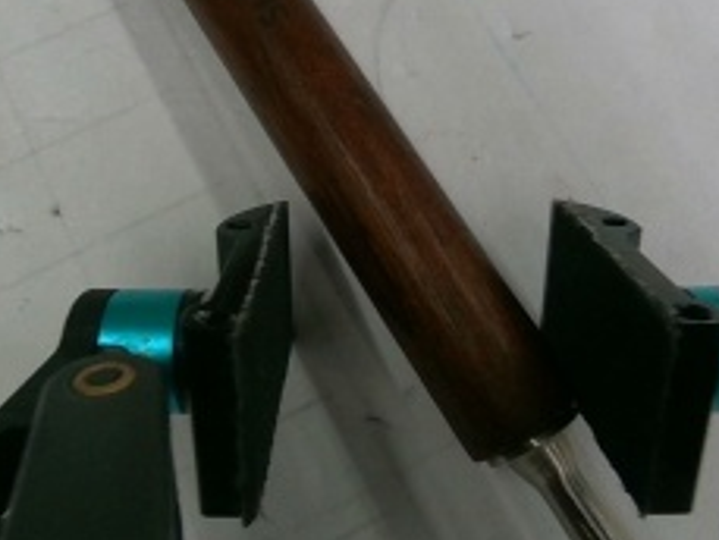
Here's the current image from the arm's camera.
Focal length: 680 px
how far away is the surface at (x=268, y=318) from the camera in this shot
(Unit: cm)
=> 7.5 centimeters
Please estimate how far the surface at (x=346, y=290) lies from the surface at (x=4, y=472). (Unit: cm)
=> 5.7 centimeters
Looking at this photo, is the surface at (x=23, y=98) farther from the camera than the surface at (x=4, y=472)?
=> yes
Distance, the surface at (x=23, y=98) to the surface at (x=155, y=280)? (Unit: cm)
=> 4.1 centimeters
Estimate the distance that separates the surface at (x=268, y=318) and the surface at (x=673, y=149). (Unit: cm)
=> 7.8 centimeters
Is distance camera to the surface at (x=155, y=280) smaller than 7 centimeters?
=> no
how about the surface at (x=346, y=290), is it farther than 6 centimeters from the camera
=> yes
